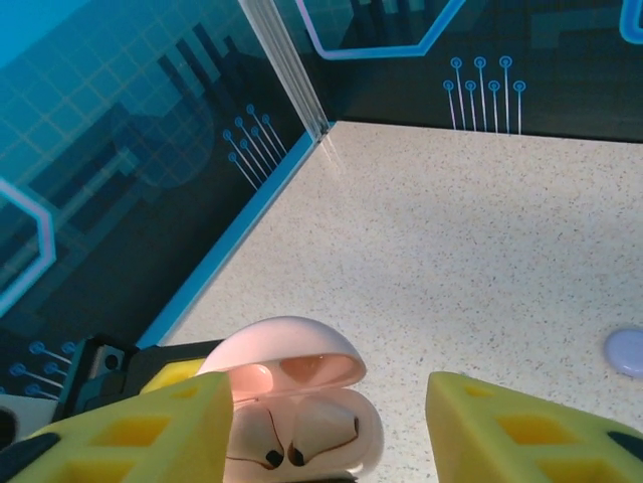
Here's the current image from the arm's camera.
Q1. Vector, fingertips to the pale earbud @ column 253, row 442, camera axes x right, y down, z forward, cm.
A1. -1.9, 1.6, 0.8

